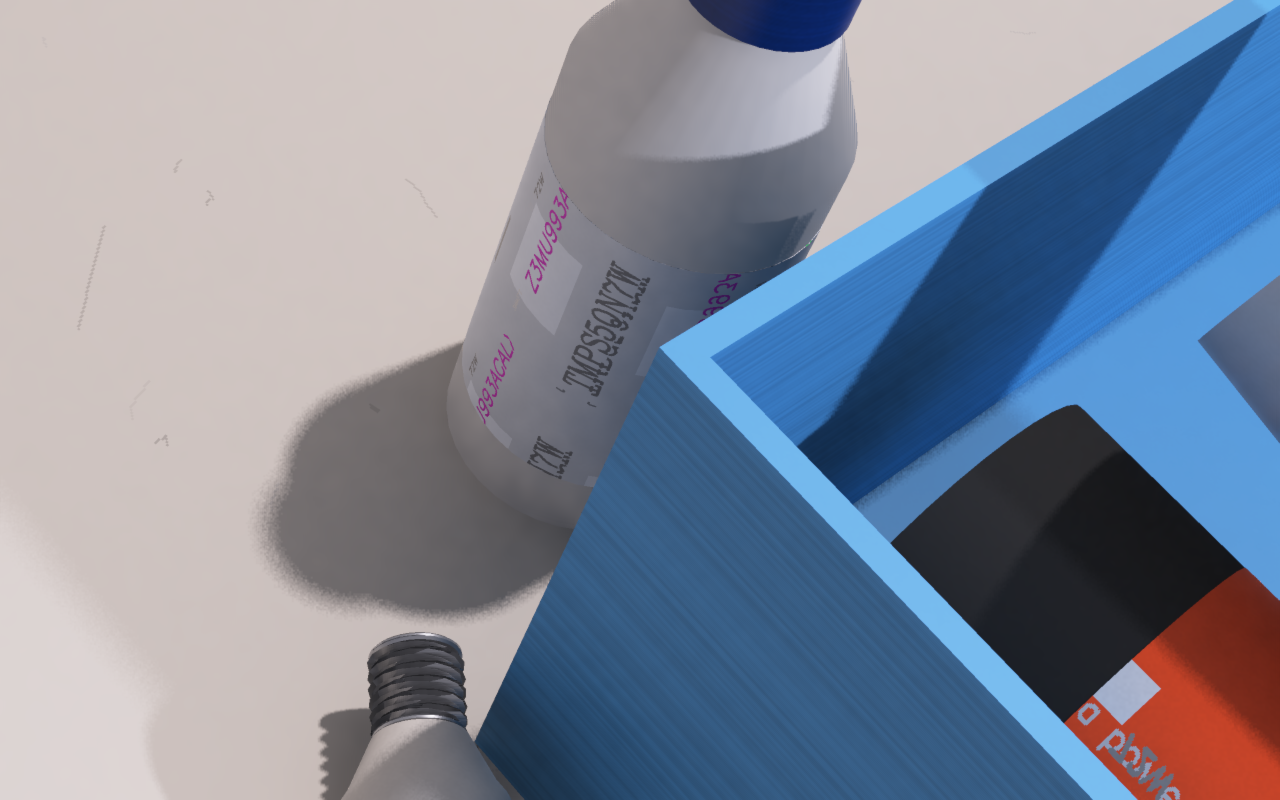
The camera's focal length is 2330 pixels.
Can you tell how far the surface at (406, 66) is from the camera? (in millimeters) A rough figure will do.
508 mm
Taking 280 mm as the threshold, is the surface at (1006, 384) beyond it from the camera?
yes
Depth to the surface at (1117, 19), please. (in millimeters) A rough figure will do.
584 mm
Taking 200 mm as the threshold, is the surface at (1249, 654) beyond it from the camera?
yes
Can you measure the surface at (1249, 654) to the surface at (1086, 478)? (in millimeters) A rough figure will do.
39 mm
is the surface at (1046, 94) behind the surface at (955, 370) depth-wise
yes
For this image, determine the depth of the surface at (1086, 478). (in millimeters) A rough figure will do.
387 mm
